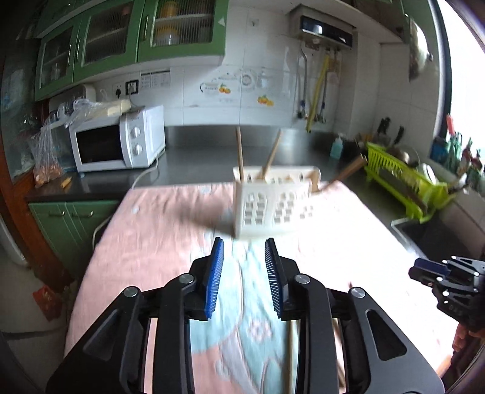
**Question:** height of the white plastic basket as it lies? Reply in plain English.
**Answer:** It's 14.1 cm tall.

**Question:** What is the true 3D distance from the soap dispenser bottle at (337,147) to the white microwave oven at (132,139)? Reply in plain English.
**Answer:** They're about 109.1 cm apart.

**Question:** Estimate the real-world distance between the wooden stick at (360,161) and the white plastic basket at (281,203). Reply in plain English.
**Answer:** Roughly 18.2 cm.

